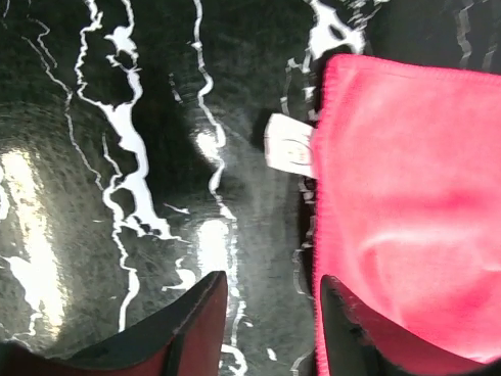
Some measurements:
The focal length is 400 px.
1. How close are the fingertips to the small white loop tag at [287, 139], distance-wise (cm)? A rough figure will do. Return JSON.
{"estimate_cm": 8}
